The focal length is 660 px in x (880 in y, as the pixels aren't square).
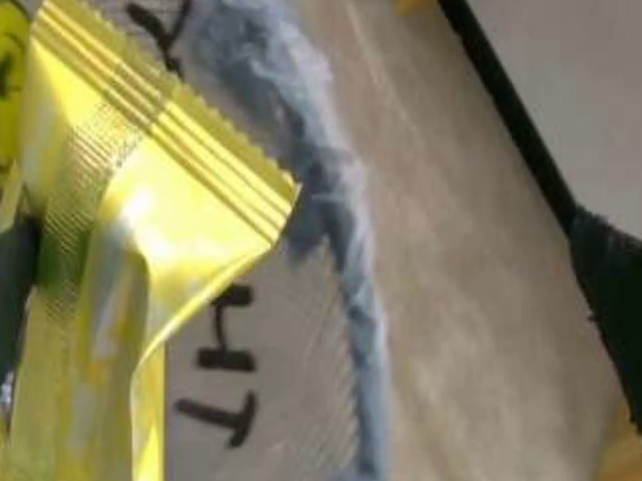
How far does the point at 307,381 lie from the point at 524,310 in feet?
3.385

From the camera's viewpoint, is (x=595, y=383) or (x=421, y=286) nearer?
(x=421, y=286)

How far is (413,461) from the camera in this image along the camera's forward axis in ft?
2.630

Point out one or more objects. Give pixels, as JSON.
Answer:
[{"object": "yellow wrapper", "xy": [129, 298]}]

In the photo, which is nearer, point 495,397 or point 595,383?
point 495,397

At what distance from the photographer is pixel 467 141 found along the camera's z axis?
1.292 metres

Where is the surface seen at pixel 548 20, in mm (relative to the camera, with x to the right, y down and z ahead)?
(472, -346, 1426)

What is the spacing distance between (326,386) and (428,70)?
114.7 cm

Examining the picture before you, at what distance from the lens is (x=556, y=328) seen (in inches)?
48.62

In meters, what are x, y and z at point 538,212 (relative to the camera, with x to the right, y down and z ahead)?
(0.441, -0.043, 1.399)

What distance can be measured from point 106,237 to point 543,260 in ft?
4.255

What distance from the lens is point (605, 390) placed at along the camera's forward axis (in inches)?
50.17

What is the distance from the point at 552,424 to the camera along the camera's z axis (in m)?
1.081

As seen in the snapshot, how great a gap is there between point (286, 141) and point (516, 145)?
1348 millimetres

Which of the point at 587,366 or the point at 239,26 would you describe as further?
the point at 587,366

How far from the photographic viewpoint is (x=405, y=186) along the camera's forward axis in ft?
3.449

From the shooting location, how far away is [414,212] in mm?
1041

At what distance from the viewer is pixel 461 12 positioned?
4.864 ft
